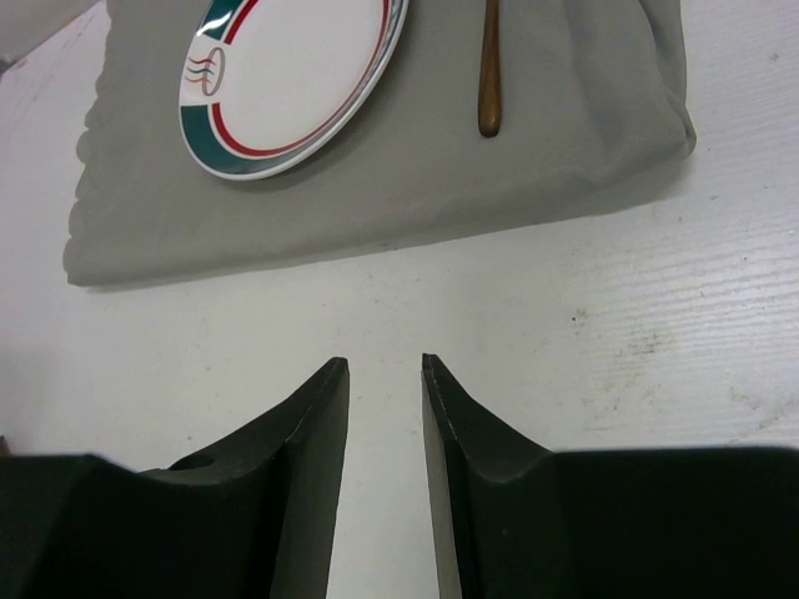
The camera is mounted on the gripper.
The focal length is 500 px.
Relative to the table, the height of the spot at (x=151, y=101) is 1.8 centimetres.
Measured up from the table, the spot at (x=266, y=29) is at 1.6 centimetres.
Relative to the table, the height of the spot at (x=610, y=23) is 3.1 centimetres.
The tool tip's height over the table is 10.1 centimetres.
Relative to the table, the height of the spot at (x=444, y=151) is 1.5 centimetres.
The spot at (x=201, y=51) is 2.7 centimetres above the table.
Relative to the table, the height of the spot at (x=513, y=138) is 1.8 centimetres.
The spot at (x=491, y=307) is 0.0 centimetres above the table.
